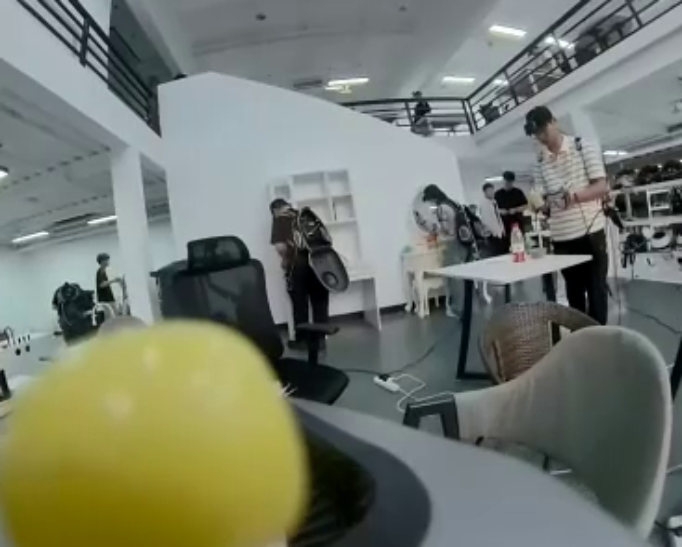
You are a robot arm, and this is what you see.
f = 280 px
When pixel [43, 313] and pixel [181, 112] are compared by distance to the camera, the closer is pixel [181, 112].
The segment joining pixel [97, 105] and pixel [181, 112] has a length of 142 cm.
Of pixel [212, 114] and pixel [458, 186], the one in front from the camera's view is pixel [212, 114].
Pixel [97, 105] sits 159 cm from the camera.
